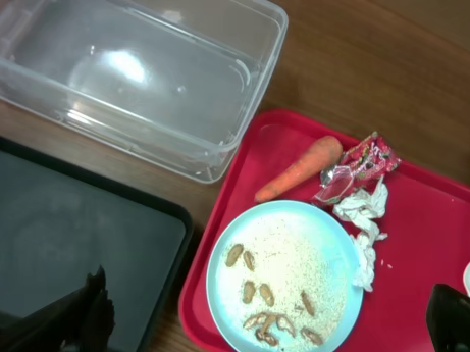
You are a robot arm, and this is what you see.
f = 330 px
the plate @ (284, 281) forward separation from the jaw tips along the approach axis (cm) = 23
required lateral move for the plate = right
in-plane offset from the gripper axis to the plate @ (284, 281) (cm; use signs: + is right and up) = [2, -20]
